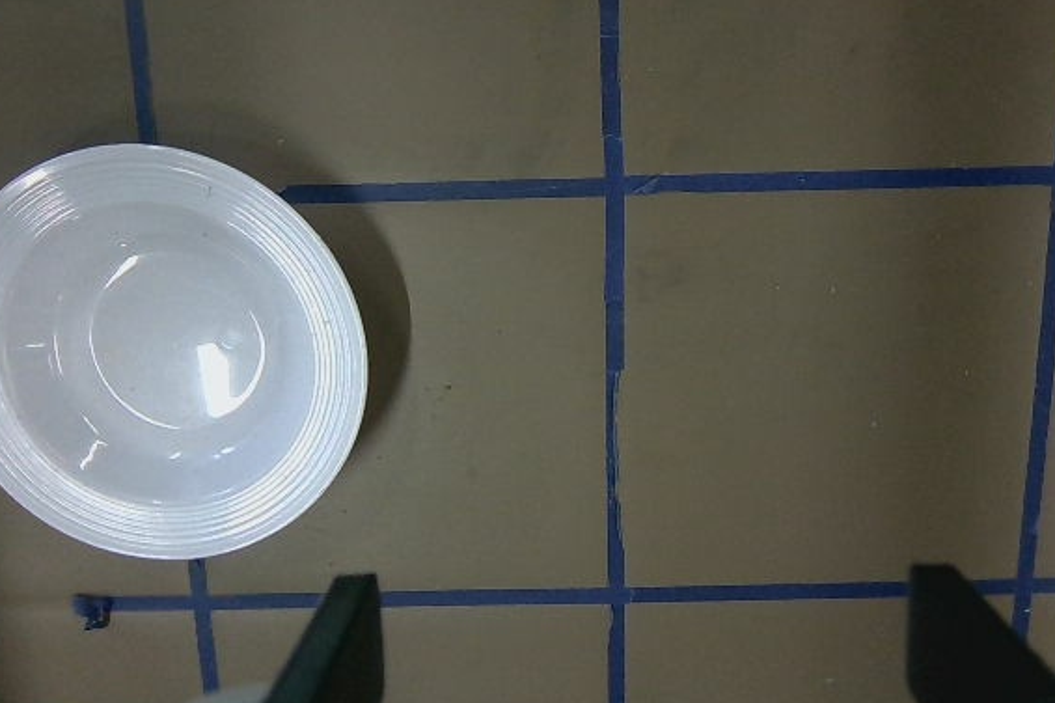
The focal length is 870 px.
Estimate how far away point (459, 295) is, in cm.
47.6
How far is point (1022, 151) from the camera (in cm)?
45.7
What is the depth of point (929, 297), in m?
0.473
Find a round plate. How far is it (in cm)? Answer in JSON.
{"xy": [159, 373], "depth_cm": 47.9}
